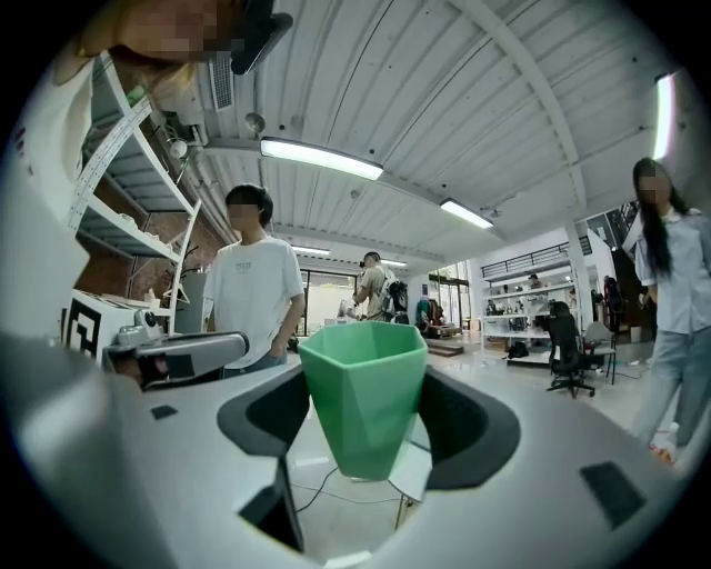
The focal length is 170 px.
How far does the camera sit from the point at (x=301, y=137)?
Approx. 1.47 meters.
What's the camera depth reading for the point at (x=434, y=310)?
Approx. 6.37 meters.
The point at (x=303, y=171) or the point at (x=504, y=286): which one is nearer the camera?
The point at (x=303, y=171).
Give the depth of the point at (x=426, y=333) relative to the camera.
Approx. 6.19 meters.
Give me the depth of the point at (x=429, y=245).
Approx. 4.15 meters.
